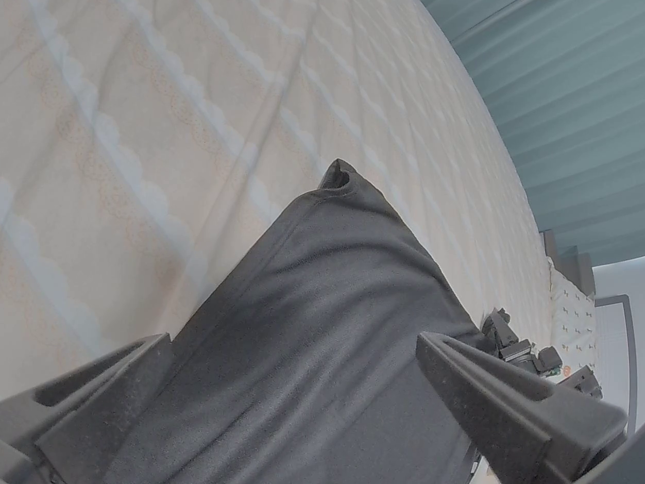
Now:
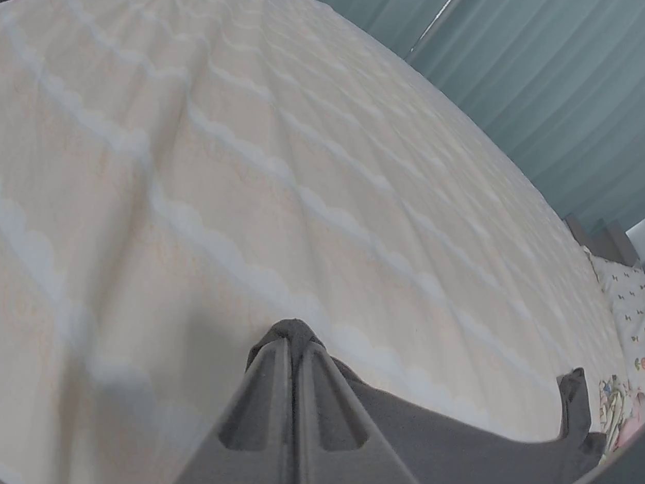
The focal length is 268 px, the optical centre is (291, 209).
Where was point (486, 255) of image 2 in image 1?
[451, 180]
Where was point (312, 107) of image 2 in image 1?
[372, 50]
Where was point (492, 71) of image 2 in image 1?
[522, 80]
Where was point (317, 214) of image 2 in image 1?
[365, 100]
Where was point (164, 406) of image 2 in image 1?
[301, 132]
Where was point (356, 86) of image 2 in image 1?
[402, 47]
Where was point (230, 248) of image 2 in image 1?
[329, 94]
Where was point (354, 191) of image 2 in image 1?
[384, 101]
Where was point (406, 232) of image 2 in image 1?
[405, 134]
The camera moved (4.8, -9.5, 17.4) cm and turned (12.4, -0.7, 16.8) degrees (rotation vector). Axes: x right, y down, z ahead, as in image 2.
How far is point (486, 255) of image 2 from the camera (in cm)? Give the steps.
In image 1: (451, 180)
Lens distortion: too large to triangulate
Depth by eye: about 27.5 cm
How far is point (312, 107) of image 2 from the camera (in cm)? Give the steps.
In image 1: (372, 50)
Lens distortion: too large to triangulate
Depth by eye: about 27.4 cm
